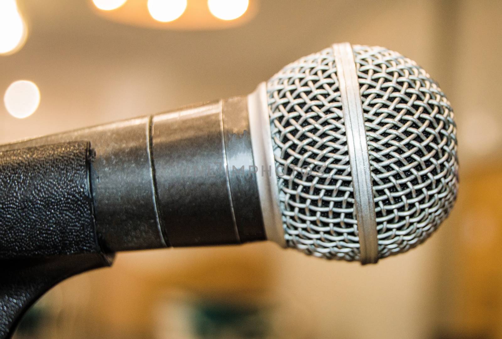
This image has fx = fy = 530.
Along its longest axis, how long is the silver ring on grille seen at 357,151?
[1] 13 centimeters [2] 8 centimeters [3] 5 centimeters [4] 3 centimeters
3
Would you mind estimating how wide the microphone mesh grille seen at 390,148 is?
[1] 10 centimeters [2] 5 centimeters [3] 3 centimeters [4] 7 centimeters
2
